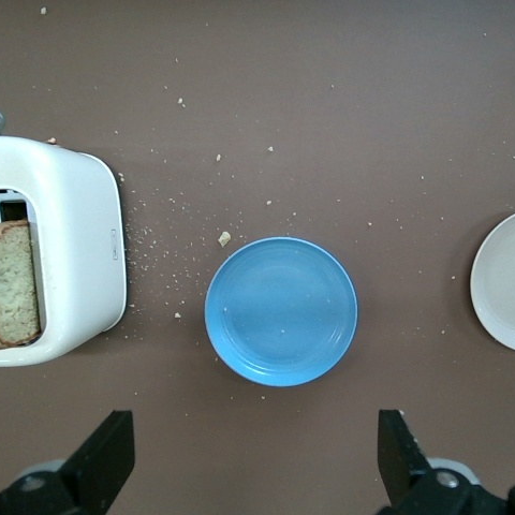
I'm wondering whether the plate at (281, 297) is less wide than 30 cm. (Y/N) Y
How far away does the plate at (281, 297) sit from the point where this was shot? 55.6 cm
